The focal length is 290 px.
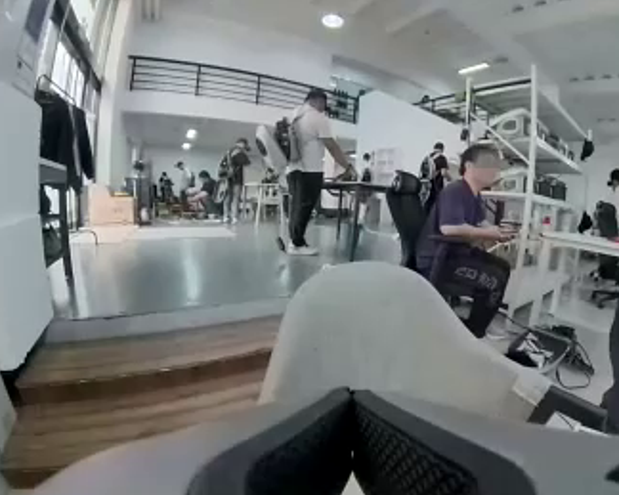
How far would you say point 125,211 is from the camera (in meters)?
4.169

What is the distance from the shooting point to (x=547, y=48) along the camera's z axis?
228.2 centimetres

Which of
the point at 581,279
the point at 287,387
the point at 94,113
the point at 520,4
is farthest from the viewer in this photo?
the point at 94,113

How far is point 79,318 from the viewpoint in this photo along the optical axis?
1.223m

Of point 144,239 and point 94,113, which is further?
point 94,113

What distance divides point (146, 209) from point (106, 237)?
2.095 metres

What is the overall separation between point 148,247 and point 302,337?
299.7 centimetres

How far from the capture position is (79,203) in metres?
3.880

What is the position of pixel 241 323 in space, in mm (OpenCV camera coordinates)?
(-364, 405, 1501)

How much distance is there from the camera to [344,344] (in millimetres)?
412

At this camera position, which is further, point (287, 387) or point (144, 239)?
point (144, 239)

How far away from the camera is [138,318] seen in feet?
4.316

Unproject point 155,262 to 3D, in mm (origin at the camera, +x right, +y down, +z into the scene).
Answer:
(-1289, 124, 2302)

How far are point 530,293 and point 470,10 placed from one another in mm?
2605

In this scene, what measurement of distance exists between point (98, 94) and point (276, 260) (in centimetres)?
482.9

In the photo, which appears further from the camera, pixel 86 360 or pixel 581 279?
pixel 581 279

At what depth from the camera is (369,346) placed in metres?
0.428

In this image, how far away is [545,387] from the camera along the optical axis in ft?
1.121

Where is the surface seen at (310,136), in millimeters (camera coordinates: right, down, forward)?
(-3, -993, 2494)

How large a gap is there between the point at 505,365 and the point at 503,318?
199.4 centimetres

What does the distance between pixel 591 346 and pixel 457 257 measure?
131.1cm

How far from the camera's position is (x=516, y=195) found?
1.791 metres

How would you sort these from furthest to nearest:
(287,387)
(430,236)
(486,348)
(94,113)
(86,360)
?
1. (94,113)
2. (430,236)
3. (86,360)
4. (486,348)
5. (287,387)
